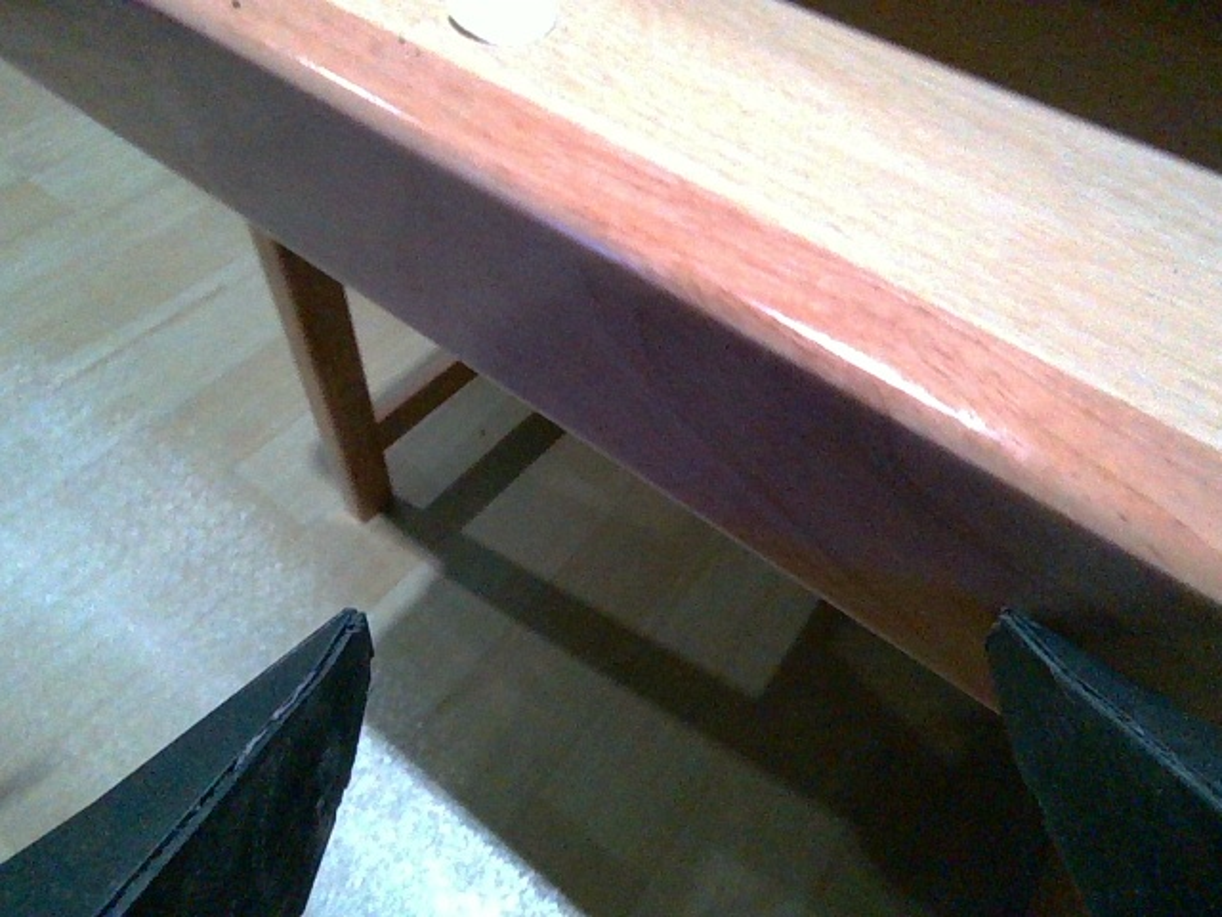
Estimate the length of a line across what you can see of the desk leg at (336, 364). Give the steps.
True size ≈ 5.7 cm
Edges: (300, 377), (360, 356)
Apparent size = √((360 − 300)² + (377 − 356)²) = 64 px
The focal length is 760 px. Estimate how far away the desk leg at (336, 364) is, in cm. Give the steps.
Distance from the camera = focal length × true size / apparent size = 760 × 5.7 / 64 = 67.7 cm
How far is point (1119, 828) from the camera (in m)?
0.079
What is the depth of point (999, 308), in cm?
13.7
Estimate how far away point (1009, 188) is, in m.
0.159
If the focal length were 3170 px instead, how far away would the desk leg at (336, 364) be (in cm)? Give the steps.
Distance from the camera = focal length × true size / apparent size = 3170 × 5.7 / 64 = 282.3 cm
